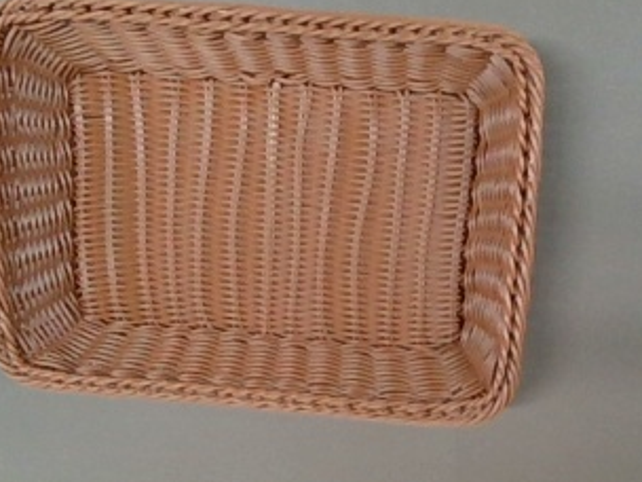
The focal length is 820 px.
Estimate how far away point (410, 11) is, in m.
0.535
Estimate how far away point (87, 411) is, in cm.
59.6
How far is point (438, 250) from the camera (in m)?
0.560
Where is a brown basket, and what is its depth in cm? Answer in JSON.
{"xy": [248, 206], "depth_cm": 56.1}
